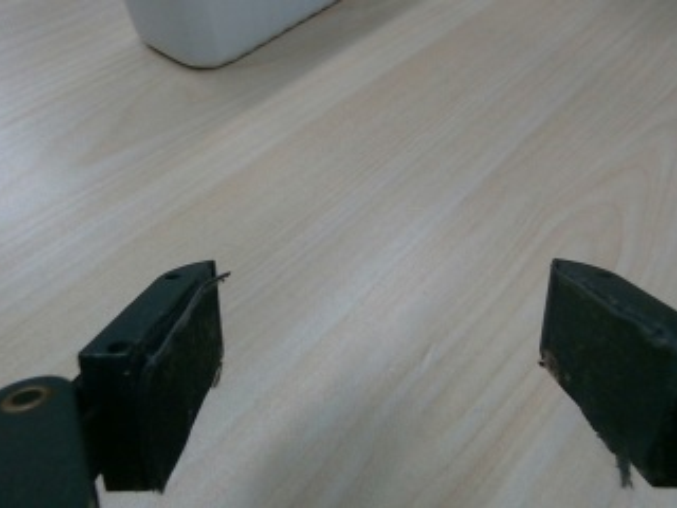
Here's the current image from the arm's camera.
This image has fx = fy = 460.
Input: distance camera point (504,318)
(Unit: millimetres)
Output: 156
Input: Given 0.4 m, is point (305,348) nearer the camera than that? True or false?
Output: true
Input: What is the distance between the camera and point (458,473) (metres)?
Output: 0.127
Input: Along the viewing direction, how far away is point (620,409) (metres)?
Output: 0.075
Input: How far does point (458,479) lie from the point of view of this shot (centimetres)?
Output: 12.6
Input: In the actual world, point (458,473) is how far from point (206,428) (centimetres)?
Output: 7.3
